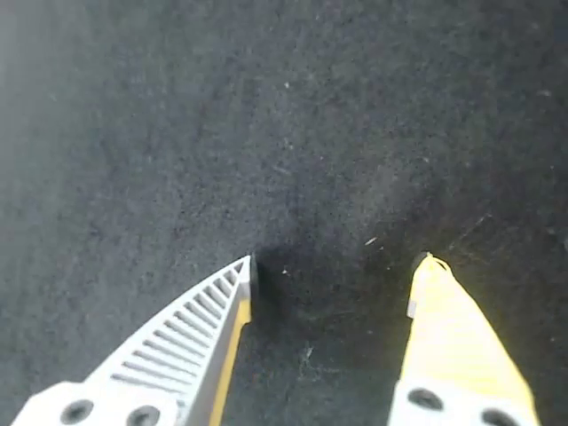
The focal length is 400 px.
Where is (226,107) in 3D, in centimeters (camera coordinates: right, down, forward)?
(-1.7, -3.6, 14.5)

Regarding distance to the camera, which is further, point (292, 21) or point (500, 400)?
point (292, 21)

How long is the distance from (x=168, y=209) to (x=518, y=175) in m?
0.121

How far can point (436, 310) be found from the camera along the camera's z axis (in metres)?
0.099

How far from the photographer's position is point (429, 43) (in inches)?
4.74

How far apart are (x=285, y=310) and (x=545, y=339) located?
0.273 ft

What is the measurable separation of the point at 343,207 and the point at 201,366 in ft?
0.233

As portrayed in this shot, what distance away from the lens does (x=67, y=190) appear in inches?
6.75

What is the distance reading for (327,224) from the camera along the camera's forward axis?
13.7 cm

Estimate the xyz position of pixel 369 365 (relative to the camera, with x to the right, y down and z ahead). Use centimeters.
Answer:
(3.3, 5.5, 14.3)

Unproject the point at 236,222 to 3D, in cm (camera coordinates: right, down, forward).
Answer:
(-1.4, 0.5, 15.1)

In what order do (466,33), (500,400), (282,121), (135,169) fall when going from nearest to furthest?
(500,400)
(466,33)
(282,121)
(135,169)

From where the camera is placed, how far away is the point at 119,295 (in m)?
0.172

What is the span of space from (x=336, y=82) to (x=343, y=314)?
7.9cm

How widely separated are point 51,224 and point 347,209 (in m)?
0.128

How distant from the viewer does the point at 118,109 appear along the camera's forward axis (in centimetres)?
16.0

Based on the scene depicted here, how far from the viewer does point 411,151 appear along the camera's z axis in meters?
0.128

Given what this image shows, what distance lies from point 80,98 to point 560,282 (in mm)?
183

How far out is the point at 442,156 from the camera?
0.125 meters

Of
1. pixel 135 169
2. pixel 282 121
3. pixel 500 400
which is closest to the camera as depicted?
pixel 500 400

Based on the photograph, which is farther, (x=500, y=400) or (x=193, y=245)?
(x=193, y=245)

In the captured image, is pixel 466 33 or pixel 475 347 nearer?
pixel 475 347

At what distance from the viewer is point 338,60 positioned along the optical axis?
0.424 ft
